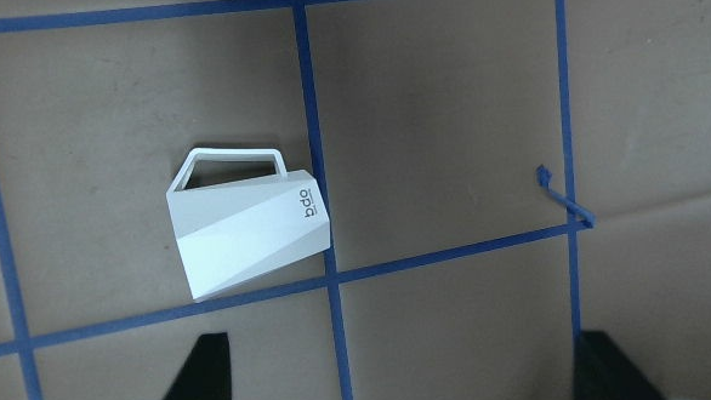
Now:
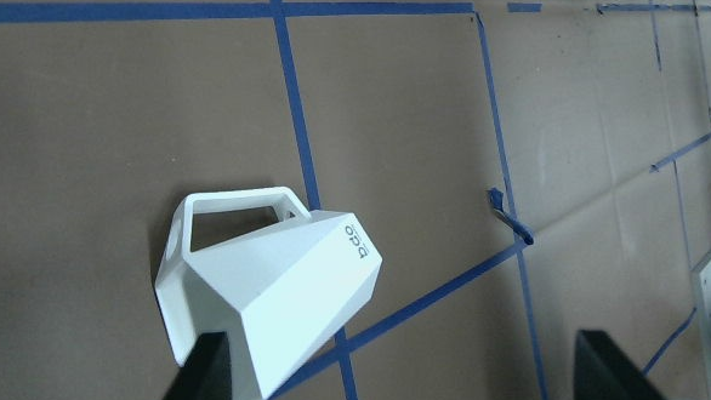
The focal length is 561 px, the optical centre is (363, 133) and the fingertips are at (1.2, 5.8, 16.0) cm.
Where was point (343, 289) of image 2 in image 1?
[278, 237]
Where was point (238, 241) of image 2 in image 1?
[213, 188]
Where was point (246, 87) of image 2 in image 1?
[261, 66]
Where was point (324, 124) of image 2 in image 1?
[336, 97]
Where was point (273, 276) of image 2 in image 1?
[215, 219]
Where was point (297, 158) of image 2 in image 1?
[305, 124]
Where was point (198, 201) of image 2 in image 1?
[199, 154]
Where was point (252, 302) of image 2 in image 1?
[190, 234]
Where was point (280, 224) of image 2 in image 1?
[259, 179]
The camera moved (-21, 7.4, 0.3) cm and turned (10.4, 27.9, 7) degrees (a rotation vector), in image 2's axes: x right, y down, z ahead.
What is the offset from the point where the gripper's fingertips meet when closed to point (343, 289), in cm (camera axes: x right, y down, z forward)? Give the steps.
In image 1: (278, 237)
Lens distortion: small
Without the rotation = (278, 237) rotated by (-10.4, -27.9, -7) degrees = (-43, 420)
Shift in x = -43 - 343 = -386 px
Pixels from centre = -43 - 363 = -406 px
Depth = (focal length * move right - pixels from centre * move ahead) / shift = (561 * (-21) - (-406) * 0.3) / (-386) = (-11781 - (-121.8)) / (-386) = -11659.2 / (-386) = 30.2 cm
Right of the camera = (x - centre x) * depth / focal length = (343 - 363) * 30.2 / 561 = -1.1 cm
Down from the camera = (y - centre y) * depth / focal length = (289 - 133) * 30.2 / 561 = 8.4 cm
From the fingertips = (right, down, depth) - fingertips = (-1.1, 8.4, 30.2) - (1.2, 5.8, 16.0) = (-2.3, 2.6, 14.2) cm
Between the fingers? no
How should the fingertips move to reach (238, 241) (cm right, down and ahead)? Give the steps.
In image 1: (213, 188)
Lens distortion: small
Without the rotation = (213, 188) rotated by (-10.4, -27.9, -7) degrees = (-156, 378)
Shift in x = -156 - 238 = -394 px
Pixels from centre = -156 - 363 = -519 px
Depth = (focal length * move right - pixels from centre * move ahead) / shift = (561 * (-21) - (-519) * 0.3) / (-394) = (-11781 - (-155.7)) / (-394) = -11625.3 / (-394) = 29.5 cm
Right of the camera = (x - centre x) * depth / focal length = (238 - 363) * 29.5 / 561 = -6.6 cm
Down from the camera = (y - centre y) * depth / focal length = (241 - 133) * 29.5 / 561 = 5.7 cm
From the fingertips = (right, down, depth) - fingertips = (-6.6, 5.7, 29.5) - (1.2, 5.8, 16.0) = (-7.8, -0.1, 13.5) cm
Between the fingers? no
